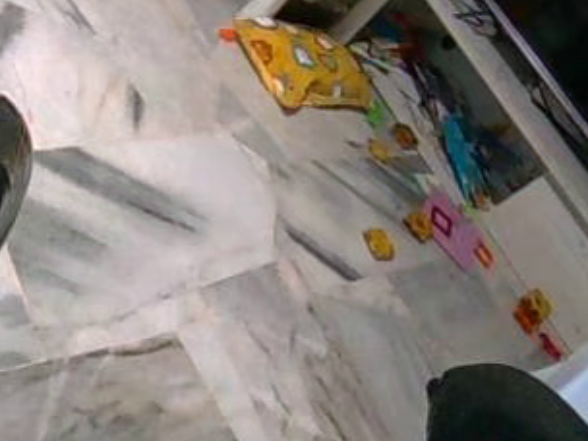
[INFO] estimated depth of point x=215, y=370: 120 centimetres
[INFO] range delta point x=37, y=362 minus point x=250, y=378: -26 centimetres
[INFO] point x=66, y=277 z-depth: 109 centimetres
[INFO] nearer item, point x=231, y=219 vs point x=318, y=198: point x=231, y=219
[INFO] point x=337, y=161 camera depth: 177 centimetres
